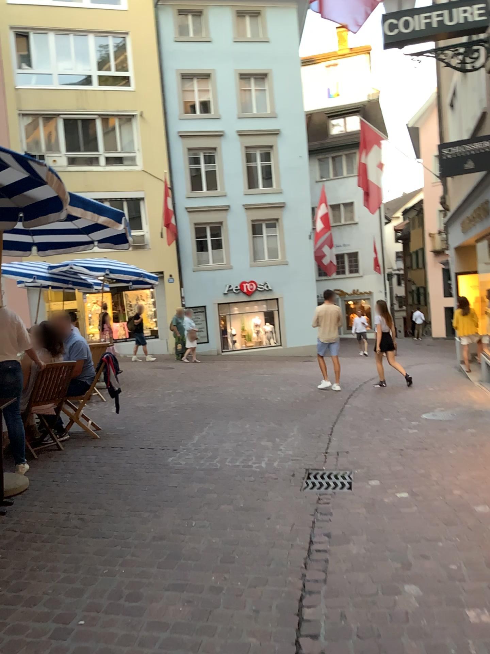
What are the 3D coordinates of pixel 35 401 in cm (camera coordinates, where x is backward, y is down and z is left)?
(-490, 73, 187)

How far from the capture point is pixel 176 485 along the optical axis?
4.08 meters

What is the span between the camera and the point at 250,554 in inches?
116

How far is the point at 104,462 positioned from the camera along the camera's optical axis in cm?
473

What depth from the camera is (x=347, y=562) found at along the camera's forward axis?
279 centimetres

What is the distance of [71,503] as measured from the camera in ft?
12.3

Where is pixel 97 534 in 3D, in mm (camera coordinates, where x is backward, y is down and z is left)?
(-3242, 1273, 875)

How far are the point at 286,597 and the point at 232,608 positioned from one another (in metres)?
0.25

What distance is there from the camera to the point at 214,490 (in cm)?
396

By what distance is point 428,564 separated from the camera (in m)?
2.69

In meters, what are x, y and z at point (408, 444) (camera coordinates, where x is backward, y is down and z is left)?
(-4.83, 1.10, -1.46)

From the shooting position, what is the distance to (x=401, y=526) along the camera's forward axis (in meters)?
3.17

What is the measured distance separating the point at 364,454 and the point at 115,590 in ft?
8.75

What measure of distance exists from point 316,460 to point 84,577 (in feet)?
7.87

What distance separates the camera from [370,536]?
121 inches
